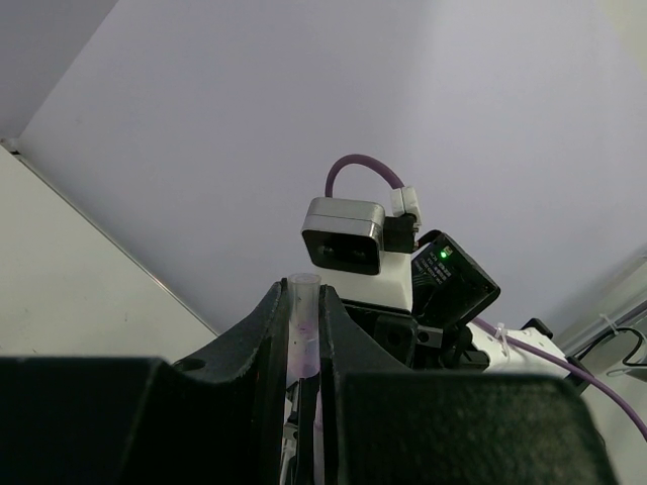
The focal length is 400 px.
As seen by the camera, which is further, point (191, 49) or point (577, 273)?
point (577, 273)

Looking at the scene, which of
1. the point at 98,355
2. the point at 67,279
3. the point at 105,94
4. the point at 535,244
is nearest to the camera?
the point at 98,355

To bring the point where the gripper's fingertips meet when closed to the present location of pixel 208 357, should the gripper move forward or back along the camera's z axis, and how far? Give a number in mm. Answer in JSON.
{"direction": "back", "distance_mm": 71}

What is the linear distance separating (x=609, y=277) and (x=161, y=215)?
2.803 ft

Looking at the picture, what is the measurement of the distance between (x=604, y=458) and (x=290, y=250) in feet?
2.384

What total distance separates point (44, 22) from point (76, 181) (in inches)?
10.54

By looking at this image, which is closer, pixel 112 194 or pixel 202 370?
pixel 202 370

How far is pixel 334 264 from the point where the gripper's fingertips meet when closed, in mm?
79

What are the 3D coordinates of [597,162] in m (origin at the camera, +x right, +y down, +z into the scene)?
(0.482, -0.145, 0.684)

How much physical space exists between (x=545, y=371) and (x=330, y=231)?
13.91 inches

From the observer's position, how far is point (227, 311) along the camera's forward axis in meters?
0.791

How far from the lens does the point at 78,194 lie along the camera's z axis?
736 mm

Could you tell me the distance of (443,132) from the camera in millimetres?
682

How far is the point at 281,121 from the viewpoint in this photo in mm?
688

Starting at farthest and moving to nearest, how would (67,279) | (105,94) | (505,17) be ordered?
(105,94)
(505,17)
(67,279)

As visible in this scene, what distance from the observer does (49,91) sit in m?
0.680

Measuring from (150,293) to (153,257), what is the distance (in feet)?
0.354

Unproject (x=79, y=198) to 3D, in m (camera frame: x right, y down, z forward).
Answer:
(-0.456, -0.088, 0.737)

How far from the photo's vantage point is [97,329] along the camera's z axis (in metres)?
0.543

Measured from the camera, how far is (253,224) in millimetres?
741

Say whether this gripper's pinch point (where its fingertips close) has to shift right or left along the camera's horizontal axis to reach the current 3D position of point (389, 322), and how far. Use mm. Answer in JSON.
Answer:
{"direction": "right", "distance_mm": 41}

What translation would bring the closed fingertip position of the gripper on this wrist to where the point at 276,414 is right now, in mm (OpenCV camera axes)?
(-6, 25, -49)

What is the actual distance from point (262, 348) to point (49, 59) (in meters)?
0.752

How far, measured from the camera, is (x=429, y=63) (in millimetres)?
652

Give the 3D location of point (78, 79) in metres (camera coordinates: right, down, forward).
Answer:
(-0.423, -0.288, 0.680)

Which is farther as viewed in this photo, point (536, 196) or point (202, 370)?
point (536, 196)

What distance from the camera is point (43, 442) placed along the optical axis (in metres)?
0.030
